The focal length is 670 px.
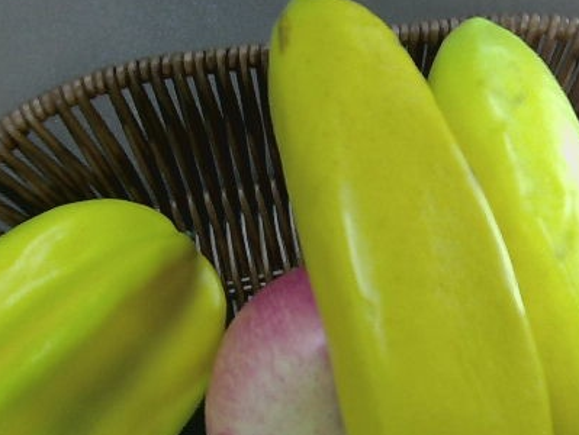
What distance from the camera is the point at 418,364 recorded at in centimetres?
11.8

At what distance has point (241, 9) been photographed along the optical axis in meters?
0.251

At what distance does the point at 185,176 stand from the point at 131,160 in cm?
1.8

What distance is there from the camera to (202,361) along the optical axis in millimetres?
187

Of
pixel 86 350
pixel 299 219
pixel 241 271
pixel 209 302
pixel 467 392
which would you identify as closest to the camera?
pixel 467 392

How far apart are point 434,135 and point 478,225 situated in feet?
0.072

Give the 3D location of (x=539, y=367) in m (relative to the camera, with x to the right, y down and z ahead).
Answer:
(0.048, 0.029, 0.124)

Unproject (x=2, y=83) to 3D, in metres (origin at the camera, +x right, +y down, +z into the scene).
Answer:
(-0.101, -0.047, 0.247)

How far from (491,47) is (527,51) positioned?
10 mm

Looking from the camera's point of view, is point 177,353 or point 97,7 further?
point 97,7

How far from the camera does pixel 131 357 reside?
0.572 feet

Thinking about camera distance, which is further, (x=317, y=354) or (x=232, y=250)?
(x=232, y=250)

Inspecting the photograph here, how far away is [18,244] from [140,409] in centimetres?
5.4

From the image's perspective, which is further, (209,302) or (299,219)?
(209,302)

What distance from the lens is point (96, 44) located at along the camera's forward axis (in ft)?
0.816

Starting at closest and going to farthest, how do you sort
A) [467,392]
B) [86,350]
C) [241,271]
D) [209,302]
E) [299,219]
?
[467,392], [299,219], [86,350], [209,302], [241,271]

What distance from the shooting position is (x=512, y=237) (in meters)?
0.141

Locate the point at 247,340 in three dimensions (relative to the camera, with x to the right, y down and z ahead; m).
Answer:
(-0.010, 0.030, 0.166)

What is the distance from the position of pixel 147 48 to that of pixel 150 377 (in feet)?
0.412

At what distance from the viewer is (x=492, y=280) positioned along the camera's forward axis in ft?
0.403

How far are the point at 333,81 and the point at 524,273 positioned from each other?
0.192ft

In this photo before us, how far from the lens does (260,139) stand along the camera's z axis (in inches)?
8.75

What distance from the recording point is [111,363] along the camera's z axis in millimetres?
171
